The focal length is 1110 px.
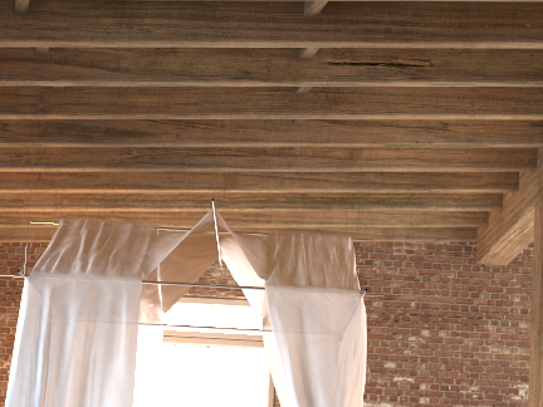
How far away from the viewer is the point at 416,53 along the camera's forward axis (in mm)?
7064

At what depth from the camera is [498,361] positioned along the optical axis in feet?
35.3

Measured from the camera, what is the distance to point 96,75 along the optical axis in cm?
699

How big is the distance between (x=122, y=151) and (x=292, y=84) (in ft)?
6.95

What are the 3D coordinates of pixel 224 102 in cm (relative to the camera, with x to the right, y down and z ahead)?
(-32, -65, 759)

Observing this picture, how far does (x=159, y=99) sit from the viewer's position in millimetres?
7582

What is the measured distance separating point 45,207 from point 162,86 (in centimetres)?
312

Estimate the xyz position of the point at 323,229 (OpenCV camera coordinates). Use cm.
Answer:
(51, 26, 1100)

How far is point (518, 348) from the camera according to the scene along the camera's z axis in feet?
35.4

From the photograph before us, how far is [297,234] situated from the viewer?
325 inches

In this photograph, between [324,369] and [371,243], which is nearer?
[324,369]

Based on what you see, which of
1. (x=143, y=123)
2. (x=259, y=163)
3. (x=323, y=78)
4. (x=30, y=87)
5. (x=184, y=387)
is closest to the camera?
(x=323, y=78)

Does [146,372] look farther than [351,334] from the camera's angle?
Yes

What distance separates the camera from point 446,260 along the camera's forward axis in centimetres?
1100

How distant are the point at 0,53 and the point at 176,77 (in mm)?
1078

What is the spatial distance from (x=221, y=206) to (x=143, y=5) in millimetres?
3538

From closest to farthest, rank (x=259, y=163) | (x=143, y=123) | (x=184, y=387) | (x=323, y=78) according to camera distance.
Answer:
(x=323, y=78), (x=143, y=123), (x=259, y=163), (x=184, y=387)

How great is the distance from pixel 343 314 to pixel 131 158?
2.36m

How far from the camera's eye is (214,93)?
7.60 meters

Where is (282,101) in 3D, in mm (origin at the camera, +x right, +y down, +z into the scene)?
(65, -663, 7596)

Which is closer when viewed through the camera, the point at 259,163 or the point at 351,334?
the point at 351,334

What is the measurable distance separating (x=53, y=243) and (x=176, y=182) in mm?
1643

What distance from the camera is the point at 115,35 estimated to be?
6432 mm
